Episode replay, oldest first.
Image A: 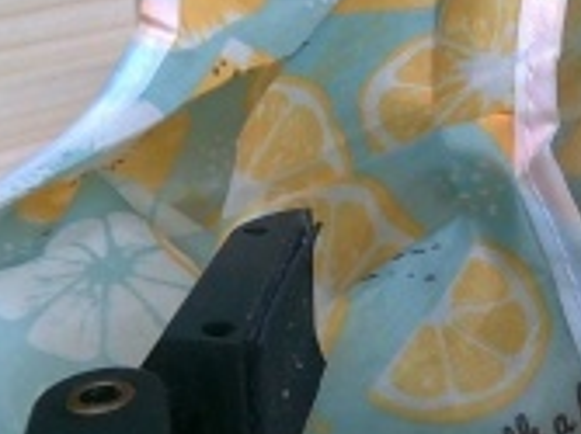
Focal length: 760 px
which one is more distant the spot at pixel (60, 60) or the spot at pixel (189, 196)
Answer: the spot at pixel (60, 60)
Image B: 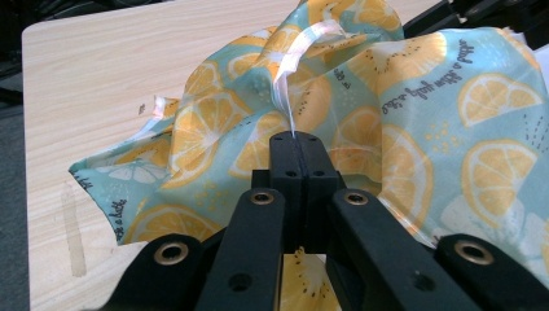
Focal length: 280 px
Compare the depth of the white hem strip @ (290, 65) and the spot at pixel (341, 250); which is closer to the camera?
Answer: the spot at pixel (341, 250)
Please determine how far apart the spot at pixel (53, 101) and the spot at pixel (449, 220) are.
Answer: 37.2 centimeters
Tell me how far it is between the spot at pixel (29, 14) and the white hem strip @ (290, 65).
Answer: 163.2 centimeters
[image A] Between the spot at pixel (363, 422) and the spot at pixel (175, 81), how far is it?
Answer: 8.6 centimeters
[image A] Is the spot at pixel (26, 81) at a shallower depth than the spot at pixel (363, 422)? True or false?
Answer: false
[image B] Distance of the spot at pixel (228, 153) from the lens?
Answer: 12.5 centimeters
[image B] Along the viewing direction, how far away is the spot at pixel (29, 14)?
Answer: 122.0 centimeters
